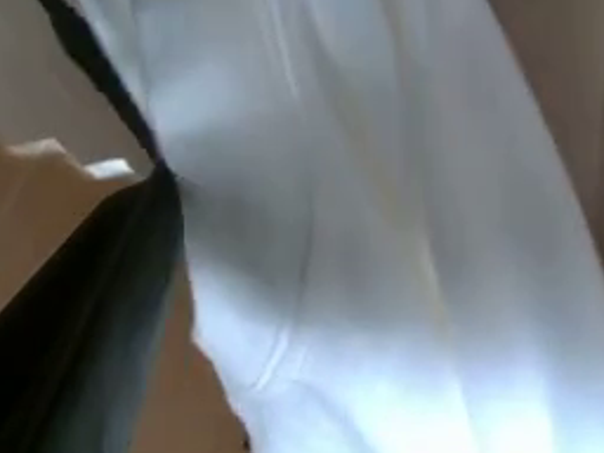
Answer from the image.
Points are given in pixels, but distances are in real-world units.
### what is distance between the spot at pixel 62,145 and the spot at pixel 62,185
0.5 feet

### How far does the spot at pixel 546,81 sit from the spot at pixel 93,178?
4.0 feet

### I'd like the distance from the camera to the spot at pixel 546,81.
2.7 feet

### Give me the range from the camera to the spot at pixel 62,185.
6.0 feet

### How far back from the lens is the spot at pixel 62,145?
5.6 feet

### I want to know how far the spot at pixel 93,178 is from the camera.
5.9 feet

